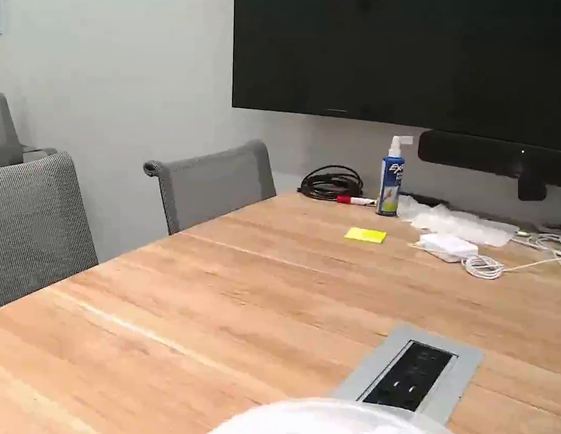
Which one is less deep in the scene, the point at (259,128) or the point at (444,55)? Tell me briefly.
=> The point at (444,55) is closer to the camera.
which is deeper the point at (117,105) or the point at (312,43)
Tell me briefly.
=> The point at (117,105), it's more distant.
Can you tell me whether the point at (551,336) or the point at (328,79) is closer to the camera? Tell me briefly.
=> The nearer one is the point at (551,336).
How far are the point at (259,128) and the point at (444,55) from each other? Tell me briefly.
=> The distance is about 0.62 metres.
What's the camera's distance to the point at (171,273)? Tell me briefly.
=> 0.85 metres, roughly.
